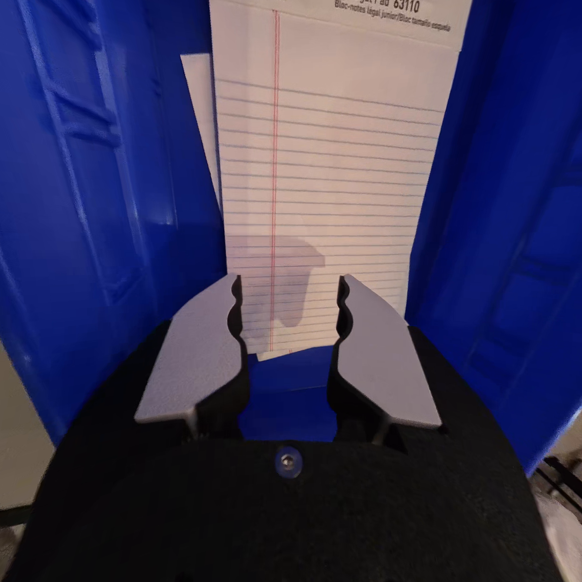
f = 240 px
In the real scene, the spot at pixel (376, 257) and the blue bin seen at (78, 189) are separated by 6.1 inches, point to point.
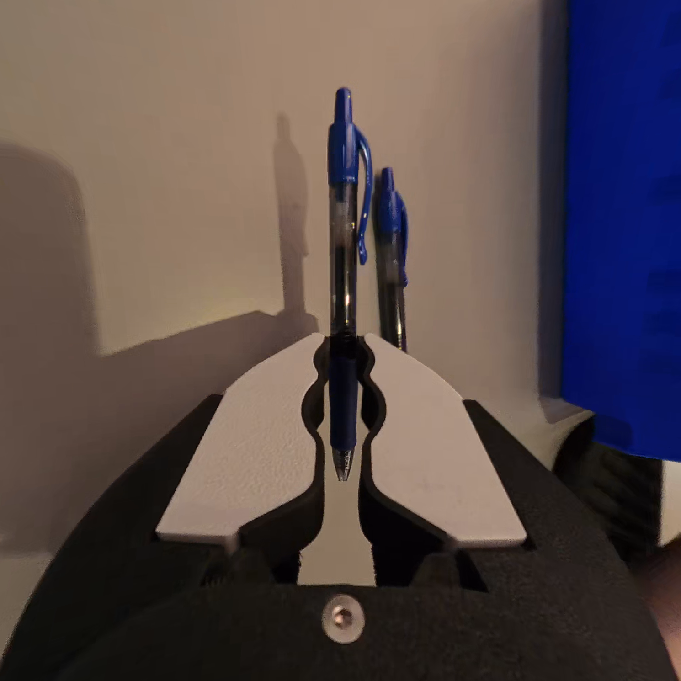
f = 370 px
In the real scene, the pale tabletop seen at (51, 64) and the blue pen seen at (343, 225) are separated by 4.2 inches, point to point.
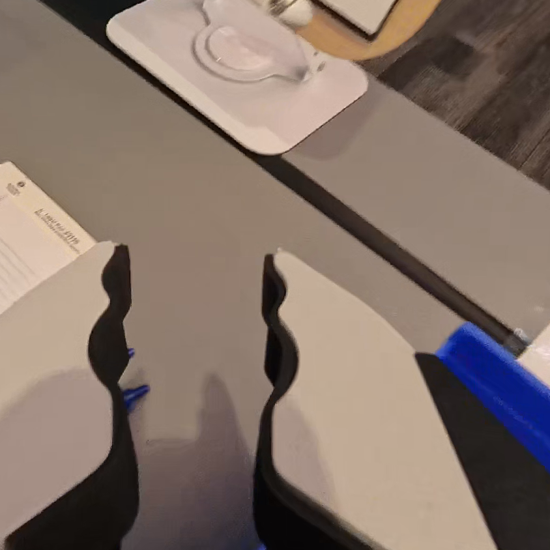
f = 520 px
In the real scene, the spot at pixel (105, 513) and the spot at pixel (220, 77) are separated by 19.0 inches, point to point.
